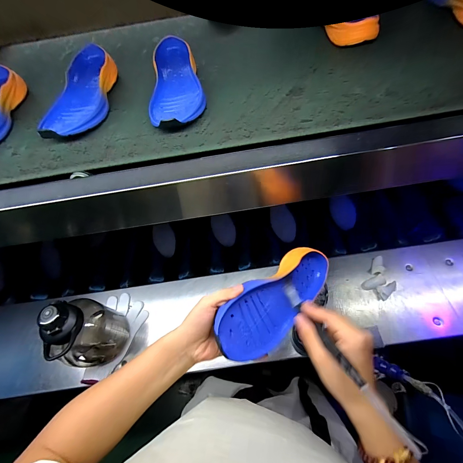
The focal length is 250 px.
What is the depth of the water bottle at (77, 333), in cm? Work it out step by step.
Opposite edges: (38, 332), (129, 332)
Physical span ≈ 20.7 cm
Span in the image = 129 - 38 = 91 px
Distance = focal length · physical span / span in the image = 250 · 20.7 / 91 = 56.9 cm
